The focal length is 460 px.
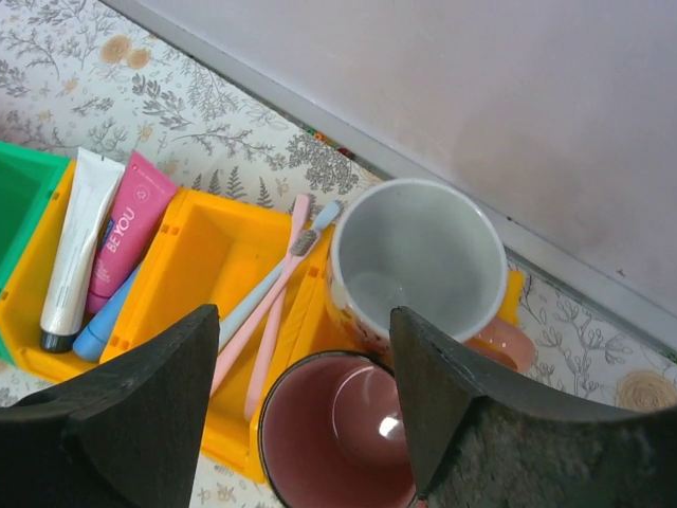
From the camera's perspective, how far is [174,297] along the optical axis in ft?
1.122

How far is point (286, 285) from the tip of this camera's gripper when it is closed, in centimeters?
16.5

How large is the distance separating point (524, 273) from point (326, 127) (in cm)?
22.0

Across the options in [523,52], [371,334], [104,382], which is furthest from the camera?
[523,52]

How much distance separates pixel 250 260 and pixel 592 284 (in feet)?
0.891

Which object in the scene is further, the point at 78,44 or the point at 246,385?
the point at 78,44

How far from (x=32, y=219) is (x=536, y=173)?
1.278 ft

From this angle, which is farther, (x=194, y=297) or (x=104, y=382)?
(x=194, y=297)

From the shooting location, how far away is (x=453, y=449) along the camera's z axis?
8.6 centimetres

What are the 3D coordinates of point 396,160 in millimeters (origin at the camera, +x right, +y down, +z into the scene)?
(51, -84, 416)

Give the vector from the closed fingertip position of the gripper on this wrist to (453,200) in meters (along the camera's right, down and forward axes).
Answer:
(0.067, -0.046, 0.078)

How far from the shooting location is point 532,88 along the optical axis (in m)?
0.245

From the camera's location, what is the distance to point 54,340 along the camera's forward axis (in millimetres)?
362

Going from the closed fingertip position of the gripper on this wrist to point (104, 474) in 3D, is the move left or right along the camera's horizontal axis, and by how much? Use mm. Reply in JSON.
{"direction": "left", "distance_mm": 23}

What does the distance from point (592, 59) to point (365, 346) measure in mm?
165

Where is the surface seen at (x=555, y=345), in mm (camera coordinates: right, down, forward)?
(155, 66, 338)

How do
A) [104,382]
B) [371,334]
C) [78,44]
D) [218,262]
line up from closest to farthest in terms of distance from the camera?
[104,382] < [371,334] < [218,262] < [78,44]

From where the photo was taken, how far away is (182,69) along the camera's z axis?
49.2 centimetres

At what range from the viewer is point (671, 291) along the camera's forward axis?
1.036 ft

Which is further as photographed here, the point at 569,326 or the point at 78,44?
the point at 78,44

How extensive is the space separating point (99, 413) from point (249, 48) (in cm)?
45.3

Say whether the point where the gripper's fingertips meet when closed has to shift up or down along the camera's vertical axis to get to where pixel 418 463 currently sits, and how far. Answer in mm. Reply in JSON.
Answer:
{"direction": "down", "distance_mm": 31}

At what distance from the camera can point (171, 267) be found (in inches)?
12.96

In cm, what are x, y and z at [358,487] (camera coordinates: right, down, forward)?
(1.0, 12.3, 24.0)

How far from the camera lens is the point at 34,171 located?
0.403 meters

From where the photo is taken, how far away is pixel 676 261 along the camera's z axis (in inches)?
11.31

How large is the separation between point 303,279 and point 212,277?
0.119 m
